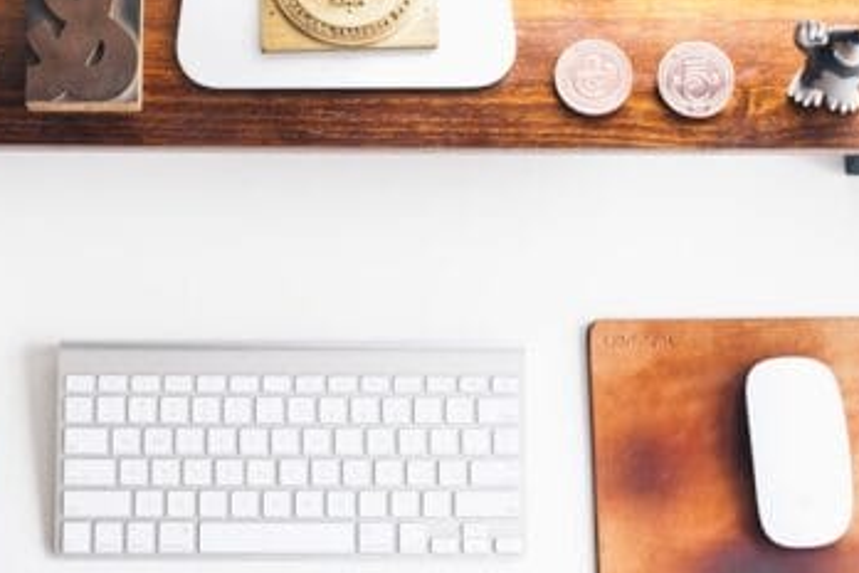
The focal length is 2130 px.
How far is the monitor stand seen at column 346, row 70 from the white apple keyboard seen at column 290, row 448?

about 0.22 metres

how far away is the white apple keyboard seen at column 290, row 448 from the camera in this shot

about 1.21 metres

Along the viewing direction, how far away is the monitor stand seen at column 346, row 70?

about 1.17 metres

In the actual world, pixel column 497, row 426 is how far from pixel column 512, row 124?

about 0.18 metres

